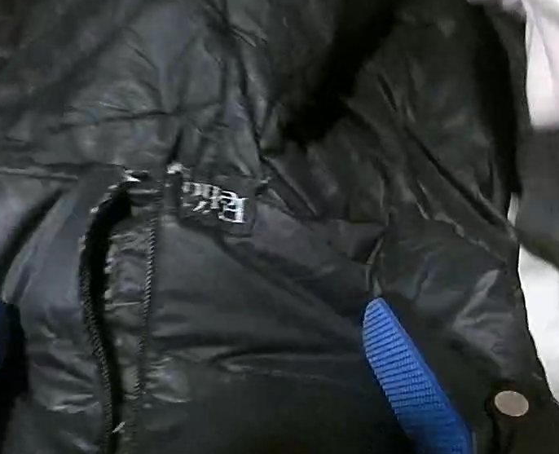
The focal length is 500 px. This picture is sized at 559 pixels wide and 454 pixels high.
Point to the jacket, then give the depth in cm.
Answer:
(26,101), 17.0 cm

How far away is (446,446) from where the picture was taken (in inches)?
3.04

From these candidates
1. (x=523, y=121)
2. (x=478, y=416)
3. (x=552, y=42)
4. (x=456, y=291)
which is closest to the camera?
(x=478, y=416)

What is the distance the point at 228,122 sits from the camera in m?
0.14

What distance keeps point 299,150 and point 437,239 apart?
0.05 m

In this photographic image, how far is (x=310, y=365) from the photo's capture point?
117 millimetres

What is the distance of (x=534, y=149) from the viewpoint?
0.14m

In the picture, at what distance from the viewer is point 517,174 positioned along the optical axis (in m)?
0.15

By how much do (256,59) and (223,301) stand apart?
0.07 m

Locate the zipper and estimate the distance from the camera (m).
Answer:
(101, 346), 0.108 m

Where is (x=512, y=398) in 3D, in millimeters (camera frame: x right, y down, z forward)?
(42, 31, 79)

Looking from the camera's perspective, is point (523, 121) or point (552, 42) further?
point (523, 121)

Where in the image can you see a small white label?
(213, 203)

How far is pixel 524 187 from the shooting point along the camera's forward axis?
0.14m

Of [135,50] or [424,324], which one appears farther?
[135,50]

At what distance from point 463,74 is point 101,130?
13.1 cm

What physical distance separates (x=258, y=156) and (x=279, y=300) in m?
0.04

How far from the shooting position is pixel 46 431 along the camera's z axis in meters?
0.10

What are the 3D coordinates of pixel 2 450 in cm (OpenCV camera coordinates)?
(-6.0, 5.4, 9.4)

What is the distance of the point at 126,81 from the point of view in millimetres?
142
